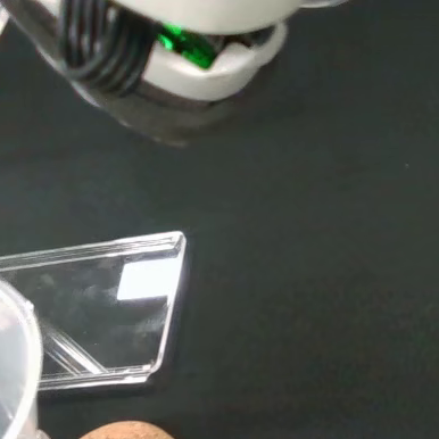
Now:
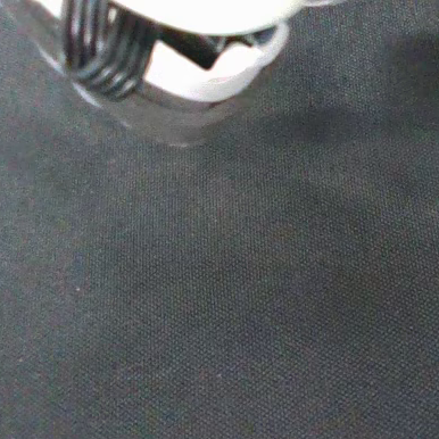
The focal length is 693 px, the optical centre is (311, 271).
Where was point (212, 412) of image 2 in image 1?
out of view
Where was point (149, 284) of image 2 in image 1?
out of view
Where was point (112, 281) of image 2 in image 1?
out of view
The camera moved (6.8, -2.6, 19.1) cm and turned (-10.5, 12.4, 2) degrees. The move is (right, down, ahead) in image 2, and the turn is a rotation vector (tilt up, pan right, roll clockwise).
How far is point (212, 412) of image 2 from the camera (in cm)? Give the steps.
Match in image 1: out of view, so can't triangulate
Depth ~ 14.7 cm
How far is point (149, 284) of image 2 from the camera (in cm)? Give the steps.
Match in image 1: out of view, so can't triangulate
Depth ~ 16.1 cm
